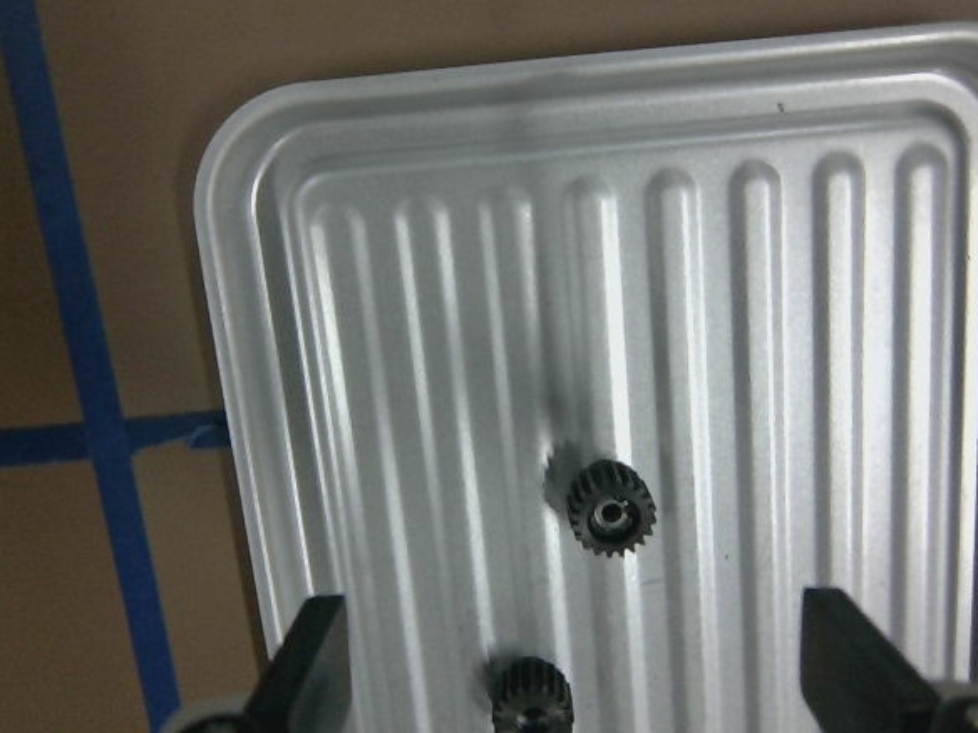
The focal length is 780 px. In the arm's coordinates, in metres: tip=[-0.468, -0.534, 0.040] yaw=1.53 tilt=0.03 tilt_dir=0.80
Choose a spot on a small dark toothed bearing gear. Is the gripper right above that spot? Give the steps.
Small dark toothed bearing gear: at (612, 507)
Spot straight below the gripper: (553, 526)
Gap right in the image ≈ 0.014 m
Gap up in the image ≈ 0.008 m
Image right, in the arm's axes = (cos(yaw), sin(yaw)) = (cos(1.53), sin(1.53)) = (0.041, 0.999)
Image up, in the arm's axes = (-sin(yaw), cos(yaw)) = (-0.999, 0.041)
Move = gap right * image right + gap up * image up = 0.014 * (0.041, 0.999) + 0.008 * (-0.999, 0.041) = (-0.007, 0.014) m
Target = tip + move = (-0.468, -0.534) + (-0.007, 0.014) = (-0.475, -0.520) m
Length of the move = sqrt((-0.007)^2 + 0.014^2) = 0.016 m
Lined up (within 0.02 m)? 0.016 < 0.02, so yes
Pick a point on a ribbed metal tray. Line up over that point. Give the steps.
Ribbed metal tray: at (722, 268)
Spot straight below the gripper: (553, 526)
Gap right in the image ≈ 0.042 m
Gap up in the image ≈ 0.068 m
Image right, in the arm's axes = (cos(yaw), sin(yaw)) = (cos(1.53), sin(1.53)) = (0.041, 0.999)
Image up, in the arm's axes = (-sin(yaw), cos(yaw)) = (-0.999, 0.041)
Move = gap right * image right + gap up * image up = 0.042 * (0.041, 0.999) + 0.068 * (-0.999, 0.041) = (-0.066, 0.045) m
Target = tip + move = (-0.468, -0.534) + (-0.066, 0.045) = (-0.534, -0.489) m
Length of the move = sqrt((-0.066)^2 + 0.045^2) = 0.080 m
Lined up already (within 0.02 m)? 0.080 >= 0.02, so no
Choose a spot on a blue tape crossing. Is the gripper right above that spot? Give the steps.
Blue tape crossing: at (37, 138)
Spot straight below the gripper: (553, 526)
Gap right in the image ≈ -0.122 m
Gap up in the image ≈ 0.102 m
Image right, in the arm's axes = (cos(yaw), sin(yaw)) = (cos(1.53), sin(1.53)) = (0.041, 0.999)
Image up, in the arm's axes = (-sin(yaw), cos(yaw)) = (-0.999, 0.041)
Move = gap right * image right + gap up * image up = -0.122 * (0.041, 0.999) + 0.102 * (-0.999, 0.041) = (-0.107, -0.118) m
Target = tip + move = (-0.468, -0.534) + (-0.107, -0.118) = (-0.575, -0.652) m
Length of the move = sqrt((-0.107)^2 + (-0.118)^2) = 0.159 m
Lined up (within 0.02 m)? 0.159 >= 0.02, so no
